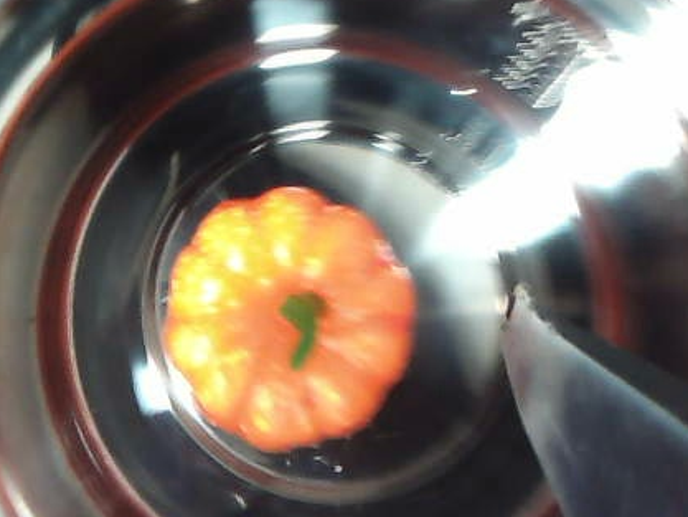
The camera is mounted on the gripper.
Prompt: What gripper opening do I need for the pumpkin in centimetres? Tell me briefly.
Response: That'd be about 7.2 centimeters.

